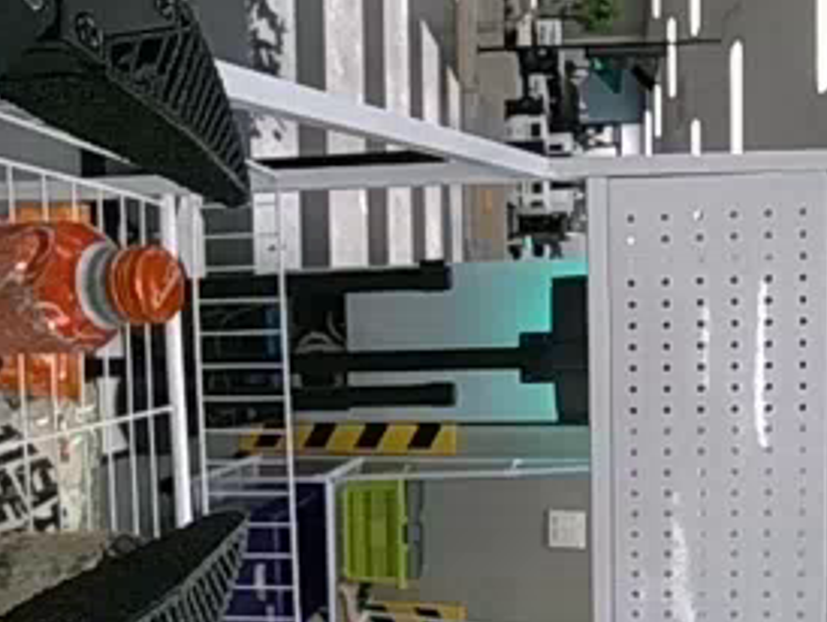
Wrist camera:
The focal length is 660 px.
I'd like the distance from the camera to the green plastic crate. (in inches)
76.8

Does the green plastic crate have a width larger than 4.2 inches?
yep

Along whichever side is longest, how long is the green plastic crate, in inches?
11.5

